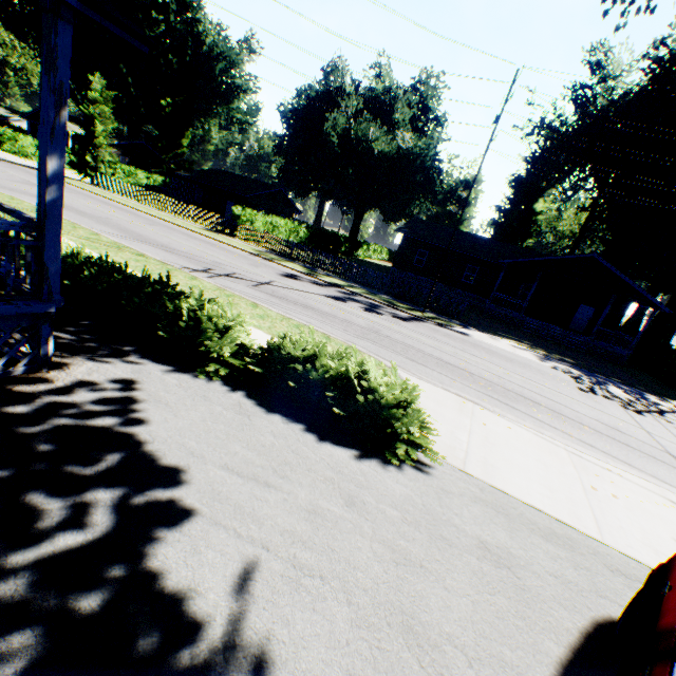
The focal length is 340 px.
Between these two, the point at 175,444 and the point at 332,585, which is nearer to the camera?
the point at 332,585

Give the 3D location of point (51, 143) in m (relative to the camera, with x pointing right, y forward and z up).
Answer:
(-3.38, 3.98, 2.29)

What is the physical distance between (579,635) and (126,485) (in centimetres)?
498

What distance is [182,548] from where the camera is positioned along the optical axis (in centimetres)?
313

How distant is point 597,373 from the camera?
18375mm

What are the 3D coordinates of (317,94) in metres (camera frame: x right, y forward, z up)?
(-2.49, 40.81, 29.40)

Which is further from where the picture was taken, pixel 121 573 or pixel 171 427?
pixel 171 427

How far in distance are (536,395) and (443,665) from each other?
9.89 meters

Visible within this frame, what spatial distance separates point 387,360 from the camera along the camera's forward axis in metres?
9.81

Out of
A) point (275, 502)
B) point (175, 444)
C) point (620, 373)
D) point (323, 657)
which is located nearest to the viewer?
point (323, 657)

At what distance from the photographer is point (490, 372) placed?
12.0m

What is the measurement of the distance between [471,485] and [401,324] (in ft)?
33.3

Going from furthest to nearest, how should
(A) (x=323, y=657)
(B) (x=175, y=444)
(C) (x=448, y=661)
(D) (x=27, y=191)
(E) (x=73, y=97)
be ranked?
(E) (x=73, y=97) > (D) (x=27, y=191) > (B) (x=175, y=444) > (C) (x=448, y=661) > (A) (x=323, y=657)

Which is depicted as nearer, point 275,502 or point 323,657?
point 323,657

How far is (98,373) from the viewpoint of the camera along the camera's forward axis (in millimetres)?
5230

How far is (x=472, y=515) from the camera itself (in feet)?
15.5

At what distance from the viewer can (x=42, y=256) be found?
4.37 meters

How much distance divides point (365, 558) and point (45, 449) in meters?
3.67

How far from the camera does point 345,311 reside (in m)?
14.2

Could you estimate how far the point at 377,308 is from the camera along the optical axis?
667 inches

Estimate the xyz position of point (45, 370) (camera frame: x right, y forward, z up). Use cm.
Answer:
(-424, 490, -47)

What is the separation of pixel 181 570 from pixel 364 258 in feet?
168

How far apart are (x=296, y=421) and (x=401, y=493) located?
77.6 inches
